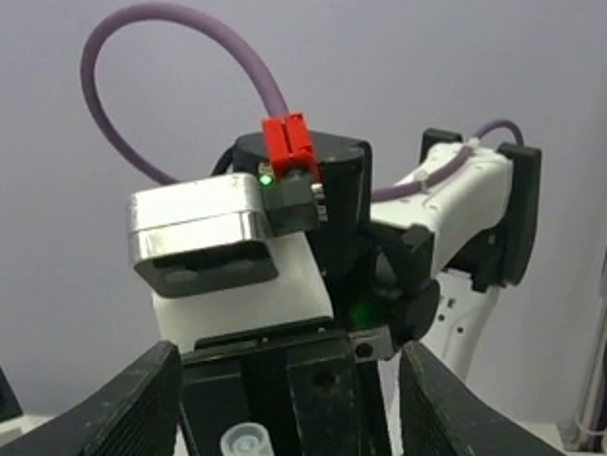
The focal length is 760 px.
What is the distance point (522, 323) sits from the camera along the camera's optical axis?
89.3 centimetres

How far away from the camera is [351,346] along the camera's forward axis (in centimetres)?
24.7

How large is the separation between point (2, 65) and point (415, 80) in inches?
17.51

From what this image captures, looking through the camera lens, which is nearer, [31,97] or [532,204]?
[532,204]

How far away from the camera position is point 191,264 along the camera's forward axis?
23.6cm

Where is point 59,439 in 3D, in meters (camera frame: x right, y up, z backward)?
(-0.031, -0.027, -0.095)

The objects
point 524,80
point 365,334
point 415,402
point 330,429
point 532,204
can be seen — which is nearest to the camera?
point 415,402

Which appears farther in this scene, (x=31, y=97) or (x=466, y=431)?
(x=31, y=97)

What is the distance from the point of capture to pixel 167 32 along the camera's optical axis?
0.801 meters

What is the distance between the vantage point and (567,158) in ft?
2.657

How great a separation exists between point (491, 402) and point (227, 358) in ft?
2.488

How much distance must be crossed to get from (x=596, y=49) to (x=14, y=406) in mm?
689

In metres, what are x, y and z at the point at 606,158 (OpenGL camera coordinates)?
(0.325, 0.074, -0.806)

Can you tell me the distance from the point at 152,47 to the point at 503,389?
577mm

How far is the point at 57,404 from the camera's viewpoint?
3.283 feet

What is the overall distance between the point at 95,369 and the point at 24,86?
1.224ft

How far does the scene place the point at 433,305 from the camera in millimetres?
406

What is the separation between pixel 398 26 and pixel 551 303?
367mm

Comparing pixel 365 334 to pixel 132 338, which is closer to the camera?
pixel 365 334

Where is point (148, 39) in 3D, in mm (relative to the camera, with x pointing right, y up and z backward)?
(-162, 196, -806)

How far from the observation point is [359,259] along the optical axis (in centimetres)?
37.1

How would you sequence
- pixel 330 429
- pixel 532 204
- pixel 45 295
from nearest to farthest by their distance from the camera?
1. pixel 330 429
2. pixel 532 204
3. pixel 45 295

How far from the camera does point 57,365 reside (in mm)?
977
